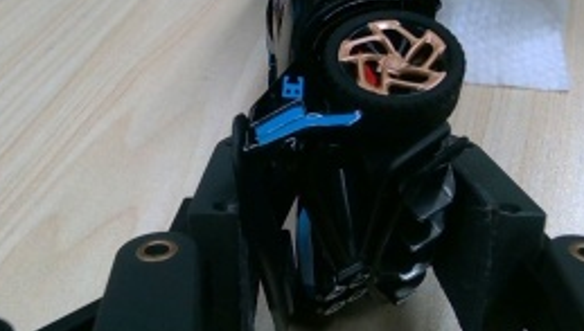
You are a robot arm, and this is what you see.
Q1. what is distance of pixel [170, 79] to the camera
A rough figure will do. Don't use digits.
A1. one hundred seventy-one millimetres

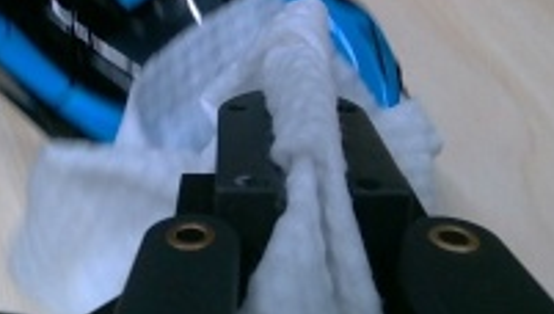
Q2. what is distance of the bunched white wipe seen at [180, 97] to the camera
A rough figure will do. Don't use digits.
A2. one hundred seventeen millimetres

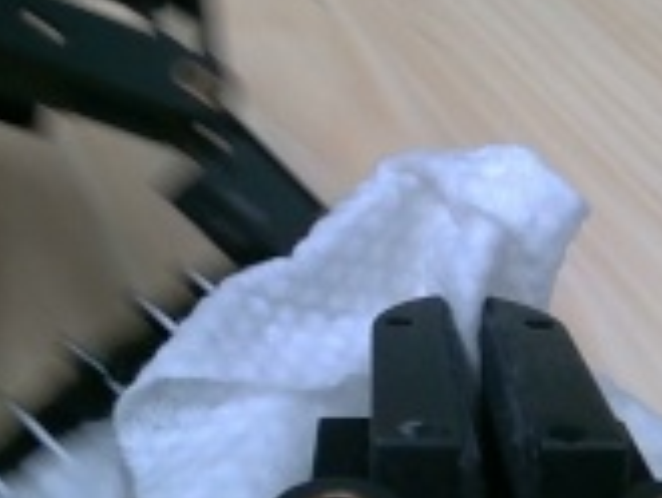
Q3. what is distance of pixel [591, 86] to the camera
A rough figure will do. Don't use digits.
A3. two hundred eleven millimetres

